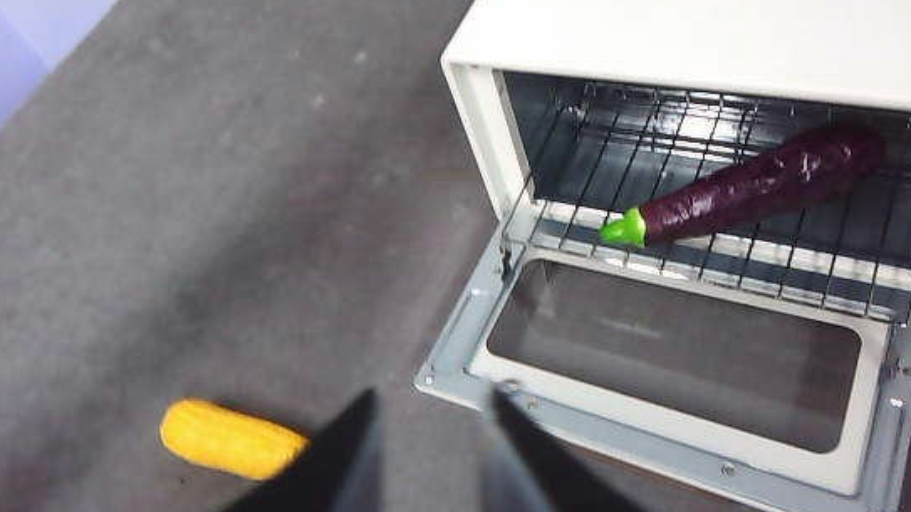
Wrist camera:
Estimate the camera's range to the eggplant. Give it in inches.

About 17.7 inches.

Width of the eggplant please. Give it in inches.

About 1.5 inches, judging by the image.

